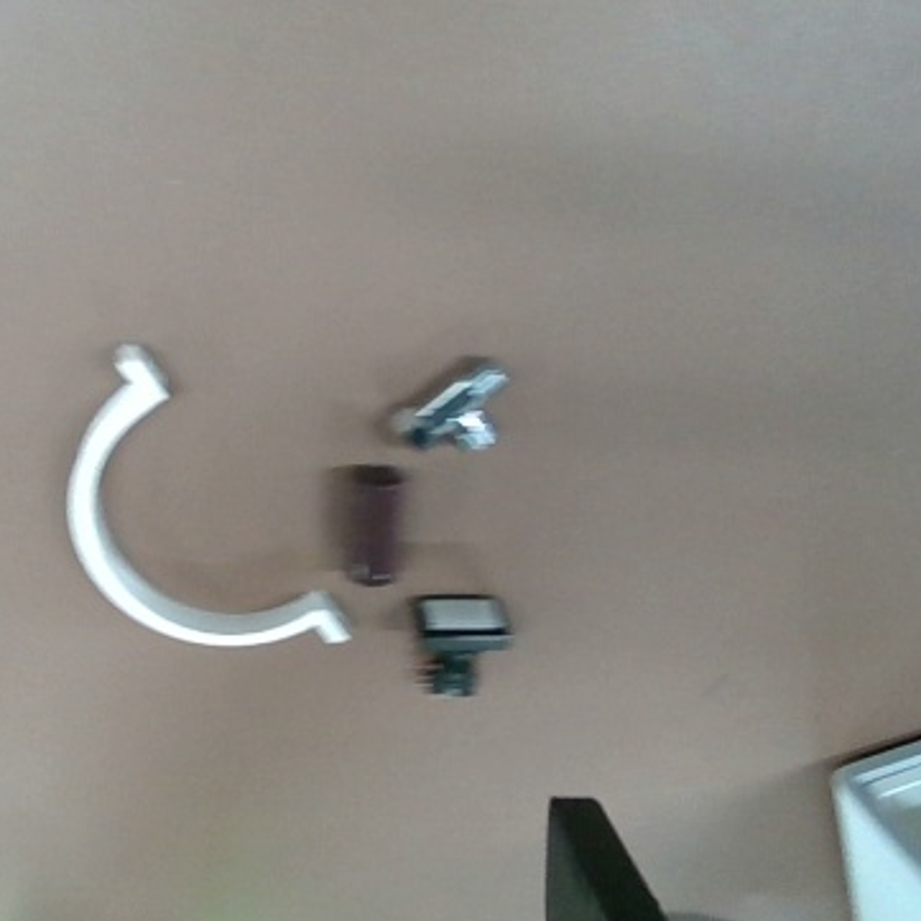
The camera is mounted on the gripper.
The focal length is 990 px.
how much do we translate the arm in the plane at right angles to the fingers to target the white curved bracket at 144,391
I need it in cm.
7.8 to the left / 7.7 up
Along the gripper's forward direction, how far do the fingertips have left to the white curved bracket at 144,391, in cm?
34.1
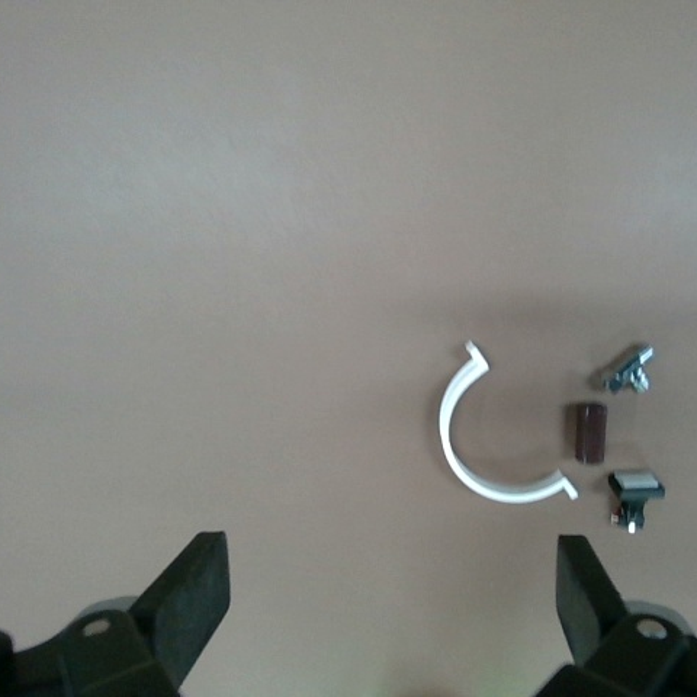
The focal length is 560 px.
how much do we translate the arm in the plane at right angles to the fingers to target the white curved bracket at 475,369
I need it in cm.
5.8 to the right / 1.2 up
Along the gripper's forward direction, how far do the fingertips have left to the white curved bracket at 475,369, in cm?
40.3
